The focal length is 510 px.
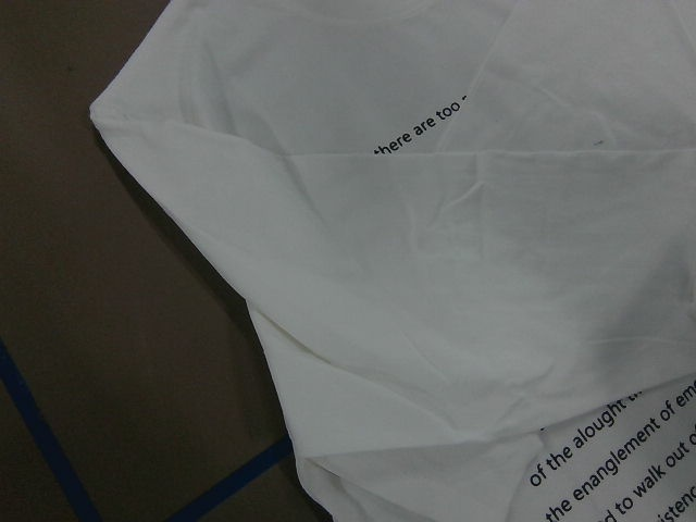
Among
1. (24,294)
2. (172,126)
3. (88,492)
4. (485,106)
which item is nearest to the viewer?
(88,492)

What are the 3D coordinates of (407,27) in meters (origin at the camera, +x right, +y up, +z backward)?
(0.043, 0.174, -0.372)

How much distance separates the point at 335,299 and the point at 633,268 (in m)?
0.203

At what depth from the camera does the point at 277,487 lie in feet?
0.950

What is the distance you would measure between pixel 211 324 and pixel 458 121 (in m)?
0.217

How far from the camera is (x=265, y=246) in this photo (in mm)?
320

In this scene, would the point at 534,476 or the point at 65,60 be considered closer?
the point at 534,476

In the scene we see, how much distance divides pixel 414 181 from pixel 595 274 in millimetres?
135

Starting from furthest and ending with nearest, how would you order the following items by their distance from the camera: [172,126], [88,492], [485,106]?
[485,106] > [172,126] > [88,492]

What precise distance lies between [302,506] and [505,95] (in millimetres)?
305

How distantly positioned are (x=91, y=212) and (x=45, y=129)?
0.066 m

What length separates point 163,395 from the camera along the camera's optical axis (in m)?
0.294

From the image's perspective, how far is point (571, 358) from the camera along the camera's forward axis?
31.8 centimetres

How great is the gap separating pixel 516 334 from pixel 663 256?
123 millimetres

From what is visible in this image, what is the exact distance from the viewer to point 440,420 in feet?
0.955

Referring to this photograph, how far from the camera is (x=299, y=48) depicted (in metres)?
0.359

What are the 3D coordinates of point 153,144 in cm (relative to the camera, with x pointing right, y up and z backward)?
(-12.7, 7.8, -33.1)

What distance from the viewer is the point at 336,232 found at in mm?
329

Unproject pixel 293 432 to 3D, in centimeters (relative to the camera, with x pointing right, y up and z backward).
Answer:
(-3.1, -9.5, -28.5)

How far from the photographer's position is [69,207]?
0.315 meters

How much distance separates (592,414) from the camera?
0.310m

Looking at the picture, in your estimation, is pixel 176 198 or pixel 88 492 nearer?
pixel 88 492

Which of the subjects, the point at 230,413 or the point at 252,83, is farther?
the point at 252,83
